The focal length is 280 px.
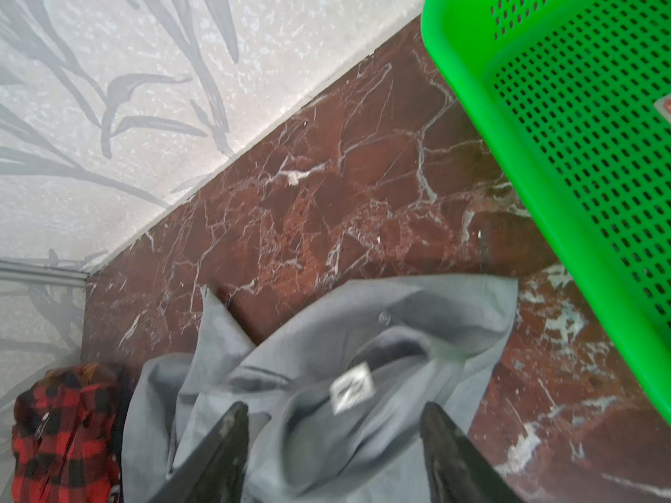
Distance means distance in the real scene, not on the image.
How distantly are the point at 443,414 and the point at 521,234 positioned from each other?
22.4 cm

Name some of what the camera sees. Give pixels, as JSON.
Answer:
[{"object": "collar label", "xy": [350, 388]}]

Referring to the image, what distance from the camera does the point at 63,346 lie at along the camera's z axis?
694 mm

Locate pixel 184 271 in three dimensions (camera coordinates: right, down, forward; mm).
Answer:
(-273, 35, 506)

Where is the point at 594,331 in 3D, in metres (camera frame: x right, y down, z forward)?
(0.196, 0.057, 0.218)

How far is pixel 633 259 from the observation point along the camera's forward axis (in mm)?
210

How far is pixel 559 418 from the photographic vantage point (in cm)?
21.8

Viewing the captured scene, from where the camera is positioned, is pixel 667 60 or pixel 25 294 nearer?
pixel 667 60

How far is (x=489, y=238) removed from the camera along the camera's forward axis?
0.878 ft

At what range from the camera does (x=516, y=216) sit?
25.9 centimetres

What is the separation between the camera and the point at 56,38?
32.5cm

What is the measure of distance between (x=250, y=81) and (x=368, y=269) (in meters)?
0.322

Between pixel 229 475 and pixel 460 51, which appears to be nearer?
pixel 229 475

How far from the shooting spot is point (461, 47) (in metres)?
0.258

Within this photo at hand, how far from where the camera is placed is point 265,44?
385 millimetres

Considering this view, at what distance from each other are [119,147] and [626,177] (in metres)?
0.640

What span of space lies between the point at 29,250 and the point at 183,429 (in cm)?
61.3

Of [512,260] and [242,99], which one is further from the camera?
[242,99]
